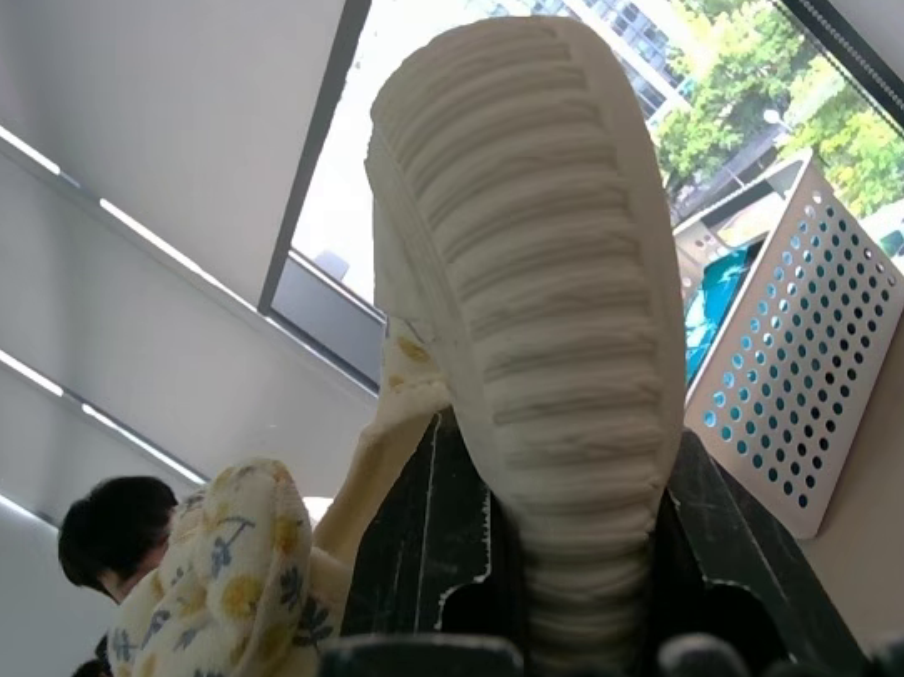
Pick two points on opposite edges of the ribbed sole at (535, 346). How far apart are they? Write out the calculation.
Real size ≈ 2.5 cm
Edge pixels: (439, 364), (680, 319)
Apparent size = √((680 − 439)² + (364 − 319)²) = 245 px
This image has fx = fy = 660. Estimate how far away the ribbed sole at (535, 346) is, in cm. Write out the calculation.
Distance from the camera = focal length × real size / apparent size = 660 × 2.5 / 245 = 6.7 cm
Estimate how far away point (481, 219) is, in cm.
6.4
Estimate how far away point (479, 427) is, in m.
0.07
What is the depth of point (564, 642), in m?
0.07
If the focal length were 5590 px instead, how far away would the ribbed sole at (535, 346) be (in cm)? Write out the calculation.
Distance from the camera = focal length × real size / apparent size = 5590 × 2.5 / 245 = 57.0 cm
